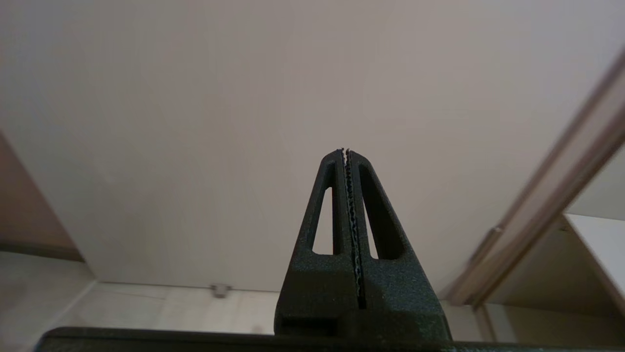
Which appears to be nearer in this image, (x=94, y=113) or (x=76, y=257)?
(x=94, y=113)

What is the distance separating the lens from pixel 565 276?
750 mm

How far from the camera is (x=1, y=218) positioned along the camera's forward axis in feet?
2.677

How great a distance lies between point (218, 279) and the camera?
0.853 m

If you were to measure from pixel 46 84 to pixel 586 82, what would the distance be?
0.834 meters

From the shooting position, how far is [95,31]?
1.448 feet

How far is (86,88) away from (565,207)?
2.889 feet

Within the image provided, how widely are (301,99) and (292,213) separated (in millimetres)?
266

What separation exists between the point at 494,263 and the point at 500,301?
17.1 cm

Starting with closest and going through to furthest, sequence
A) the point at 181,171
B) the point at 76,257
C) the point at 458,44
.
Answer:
the point at 458,44
the point at 181,171
the point at 76,257

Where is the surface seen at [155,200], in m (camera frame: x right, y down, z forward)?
(-0.336, 0.050, 0.657)

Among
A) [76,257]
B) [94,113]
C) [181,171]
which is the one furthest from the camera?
[76,257]

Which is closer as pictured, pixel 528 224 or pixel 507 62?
pixel 507 62

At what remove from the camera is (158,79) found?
48.6 centimetres

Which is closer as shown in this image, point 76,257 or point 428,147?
point 428,147

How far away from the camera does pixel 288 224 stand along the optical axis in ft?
2.279

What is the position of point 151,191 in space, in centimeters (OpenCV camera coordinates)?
(-33.6, 3.0, 64.0)

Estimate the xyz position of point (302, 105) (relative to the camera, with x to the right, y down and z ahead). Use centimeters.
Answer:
(-2.1, -11.4, 50.8)

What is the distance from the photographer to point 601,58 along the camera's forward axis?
44.3cm

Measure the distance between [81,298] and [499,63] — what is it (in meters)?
1.098

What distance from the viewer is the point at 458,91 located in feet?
1.584

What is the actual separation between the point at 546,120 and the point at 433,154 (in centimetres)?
18.2

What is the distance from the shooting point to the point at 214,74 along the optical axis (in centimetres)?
47.8
